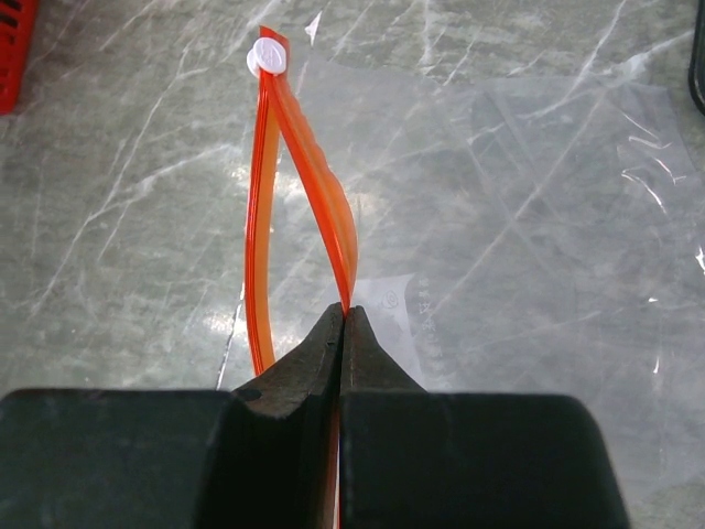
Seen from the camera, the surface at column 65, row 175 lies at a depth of three hundred eighty-seven millimetres.
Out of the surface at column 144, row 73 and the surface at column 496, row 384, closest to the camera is the surface at column 496, row 384.
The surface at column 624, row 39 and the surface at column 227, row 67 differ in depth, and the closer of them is the surface at column 624, row 39.
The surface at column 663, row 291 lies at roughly two hundred eighty-five millimetres from the camera.
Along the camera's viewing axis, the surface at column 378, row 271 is three hundred twenty-six millimetres out.
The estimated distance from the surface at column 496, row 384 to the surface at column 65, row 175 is four hundred six millimetres.
